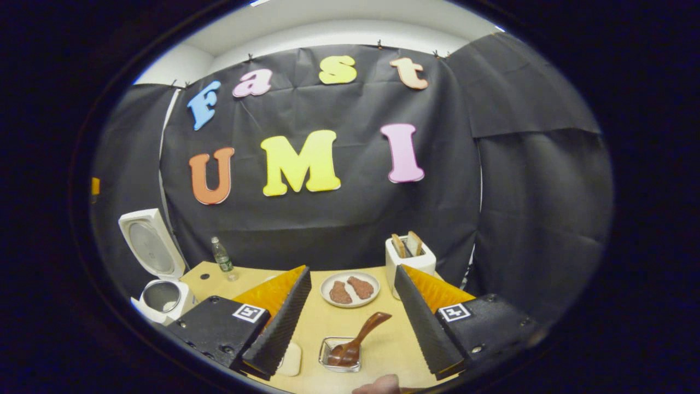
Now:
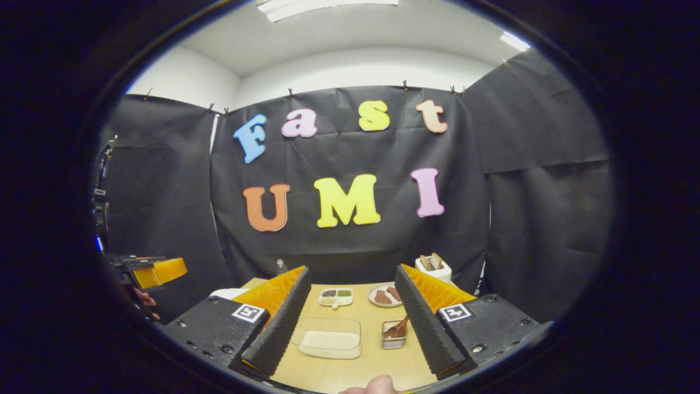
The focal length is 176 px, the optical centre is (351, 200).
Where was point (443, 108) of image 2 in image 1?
[423, 67]
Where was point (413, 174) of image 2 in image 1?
[384, 129]
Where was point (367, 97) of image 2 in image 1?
[332, 53]
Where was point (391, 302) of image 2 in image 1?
[351, 301]
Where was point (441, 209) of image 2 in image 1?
[419, 174]
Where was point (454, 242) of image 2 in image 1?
[438, 218]
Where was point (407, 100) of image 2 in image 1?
[380, 57]
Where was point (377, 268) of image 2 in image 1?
[337, 250]
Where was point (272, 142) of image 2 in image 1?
[222, 105]
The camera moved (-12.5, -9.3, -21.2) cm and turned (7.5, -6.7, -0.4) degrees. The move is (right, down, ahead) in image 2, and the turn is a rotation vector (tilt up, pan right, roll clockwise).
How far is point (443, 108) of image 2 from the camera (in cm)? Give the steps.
In image 1: (423, 67)
Lens distortion: too large to triangulate
Estimated depth ~ 102.2 cm
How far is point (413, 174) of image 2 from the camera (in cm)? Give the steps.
In image 1: (384, 129)
Lens distortion: too large to triangulate
Estimated depth ~ 98.0 cm
